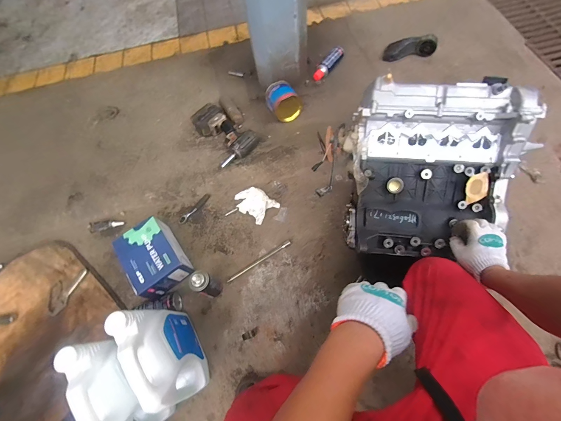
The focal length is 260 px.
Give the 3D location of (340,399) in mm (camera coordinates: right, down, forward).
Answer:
(66, 207, 289)

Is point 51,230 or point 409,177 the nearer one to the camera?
point 409,177

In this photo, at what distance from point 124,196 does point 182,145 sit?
300mm

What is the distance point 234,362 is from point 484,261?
71.3 centimetres

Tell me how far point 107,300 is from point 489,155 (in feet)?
3.95

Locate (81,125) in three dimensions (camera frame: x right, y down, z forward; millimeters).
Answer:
(-889, -380, 1173)

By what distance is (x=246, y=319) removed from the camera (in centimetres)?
83.8

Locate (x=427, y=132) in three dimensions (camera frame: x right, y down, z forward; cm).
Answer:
(36.0, -19.0, 64.2)

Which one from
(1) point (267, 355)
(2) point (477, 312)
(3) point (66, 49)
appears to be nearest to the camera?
(2) point (477, 312)

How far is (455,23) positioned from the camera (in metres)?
1.21

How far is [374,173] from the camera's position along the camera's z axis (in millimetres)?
702

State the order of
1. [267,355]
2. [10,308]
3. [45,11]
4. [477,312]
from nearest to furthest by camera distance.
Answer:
[477,312]
[267,355]
[10,308]
[45,11]

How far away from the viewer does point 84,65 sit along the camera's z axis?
53.74 inches

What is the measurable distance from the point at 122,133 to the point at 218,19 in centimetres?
86.0

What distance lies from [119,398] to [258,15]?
1182 millimetres

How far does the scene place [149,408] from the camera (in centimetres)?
54.6

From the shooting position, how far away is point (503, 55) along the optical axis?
45.47 inches

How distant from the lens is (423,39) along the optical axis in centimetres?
114.1

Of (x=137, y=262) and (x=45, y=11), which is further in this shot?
(x=45, y=11)

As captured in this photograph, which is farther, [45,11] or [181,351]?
[45,11]

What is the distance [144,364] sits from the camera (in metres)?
0.58

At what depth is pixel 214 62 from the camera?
1281mm

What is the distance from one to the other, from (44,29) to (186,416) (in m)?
2.13
